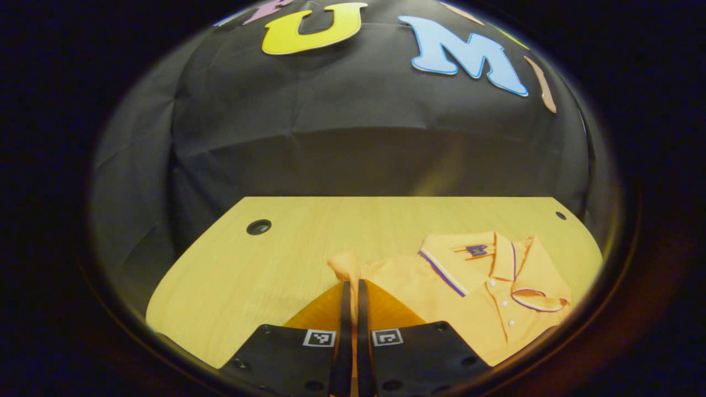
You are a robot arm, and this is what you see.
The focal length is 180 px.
Query: At what distance from the camera does the surface at 412,209 appear, in centimetres? A rough figure will do. Format: JSON
Result: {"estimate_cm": 36}
Query: From this vantage point, how far off is the surface at 340,311, in centimetres? A rough figure will do. Format: JSON
Result: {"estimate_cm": 9}
Query: Length of the straight line joining the surface at 470,294 and the surface at 228,310, in centimetres? A rough figure will do. Format: JSON
Result: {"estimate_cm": 30}
Query: If I drew a straight line from the surface at 421,306 to the surface at 232,101, how long would it be, in centimetres? A rough figure will do. Format: JSON
Result: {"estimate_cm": 65}
Query: what is distance between the surface at 456,133 and the surface at 412,209
Use centimetres. A rough figure will do. Format: JSON
Result: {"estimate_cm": 23}
Query: Please report the distance between the lens and the surface at 228,310. Use centimetres. A rough figure will do. Format: JSON
Result: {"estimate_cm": 14}
Query: What's the depth to the surface at 470,294, in centimetres? A rough figure will do. Format: JSON
Result: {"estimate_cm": 15}
Query: In this picture, how far from the camera is the surface at 456,133, in centimetres? A rough figure will do. Format: JSON
Result: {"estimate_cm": 33}
